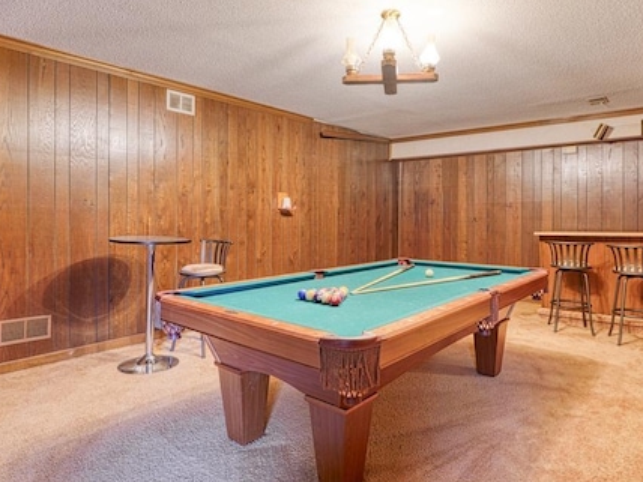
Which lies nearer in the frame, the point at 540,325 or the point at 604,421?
the point at 604,421

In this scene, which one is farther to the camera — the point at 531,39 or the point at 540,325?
the point at 540,325

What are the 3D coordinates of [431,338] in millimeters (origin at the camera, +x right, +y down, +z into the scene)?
(410, 357, 1595)

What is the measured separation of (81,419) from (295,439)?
44.5 inches

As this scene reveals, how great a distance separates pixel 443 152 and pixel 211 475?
16.8 ft

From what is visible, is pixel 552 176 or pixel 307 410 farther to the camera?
pixel 552 176

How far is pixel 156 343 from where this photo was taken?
3682mm

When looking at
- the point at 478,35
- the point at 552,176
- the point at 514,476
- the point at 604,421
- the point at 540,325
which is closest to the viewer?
the point at 514,476

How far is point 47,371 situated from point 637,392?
3.76 m

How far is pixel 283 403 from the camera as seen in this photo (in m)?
2.47

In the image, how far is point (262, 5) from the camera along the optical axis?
2361 millimetres

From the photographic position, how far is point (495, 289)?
212cm

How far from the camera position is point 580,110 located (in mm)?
4553

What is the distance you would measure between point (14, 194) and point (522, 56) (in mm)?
3702

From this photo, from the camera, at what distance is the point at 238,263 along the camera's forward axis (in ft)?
14.6

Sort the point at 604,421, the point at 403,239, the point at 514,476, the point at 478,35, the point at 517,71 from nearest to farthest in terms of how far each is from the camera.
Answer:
the point at 514,476
the point at 604,421
the point at 478,35
the point at 517,71
the point at 403,239

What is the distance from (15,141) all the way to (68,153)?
324 mm

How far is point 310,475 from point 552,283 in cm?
361

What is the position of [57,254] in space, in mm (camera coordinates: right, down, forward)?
(-1907, 90, 3217)

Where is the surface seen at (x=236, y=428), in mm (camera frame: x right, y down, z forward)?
(-379, 843, 2012)

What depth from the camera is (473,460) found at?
1.86 metres

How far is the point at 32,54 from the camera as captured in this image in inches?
118

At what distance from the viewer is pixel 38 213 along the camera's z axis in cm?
311
